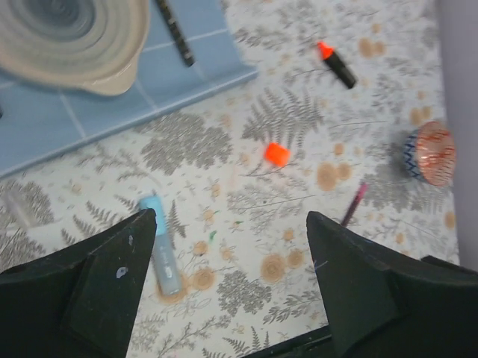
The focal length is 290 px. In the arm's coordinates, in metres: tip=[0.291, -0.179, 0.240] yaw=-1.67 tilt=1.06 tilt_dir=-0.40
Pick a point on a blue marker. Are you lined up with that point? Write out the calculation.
Blue marker: pixel (163, 255)
Spot straight below the gripper: (142, 213)
Offset right in the picture: about 0.023 m
Offset up in the picture: about -0.049 m
Picture right, in the arm's axes = (cos(yaw), sin(yaw)) = (cos(-1.67), sin(-1.67)) = (-0.099, -0.995)
Picture up, in the arm's axes = (-sin(yaw), cos(yaw)) = (0.995, -0.099)
Move = offset right * picture right + offset up * picture up = 0.023 * (-0.099, -0.995) + (-0.049) * (0.995, -0.099) = (-0.051, -0.018) m
New position = tip + move = (0.291, -0.179) + (-0.051, -0.018) = (0.240, -0.197) m
Length of the move = sqrt((-0.051)^2 + (-0.018)^2) = 0.054 m
Lined up (within 0.02 m)? 0.054 >= 0.02, so no
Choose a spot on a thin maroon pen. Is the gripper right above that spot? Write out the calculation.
Thin maroon pen: pixel (362, 189)
Spot straight below the gripper: (142, 213)
Offset right in the picture: about 0.368 m
Offset up in the picture: about 0.043 m
Picture right, in the arm's axes = (cos(yaw), sin(yaw)) = (cos(-1.67), sin(-1.67)) = (-0.099, -0.995)
Picture up, in the arm's axes = (-sin(yaw), cos(yaw)) = (0.995, -0.099)
Move = offset right * picture right + offset up * picture up = 0.368 * (-0.099, -0.995) + 0.043 * (0.995, -0.099) = (0.006, -0.370) m
New position = tip + move = (0.291, -0.179) + (0.006, -0.370) = (0.297, -0.549) m
Length of the move = sqrt(0.006^2 + (-0.370)^2) = 0.370 m
Lined up (within 0.02 m)? 0.370 >= 0.02, so no
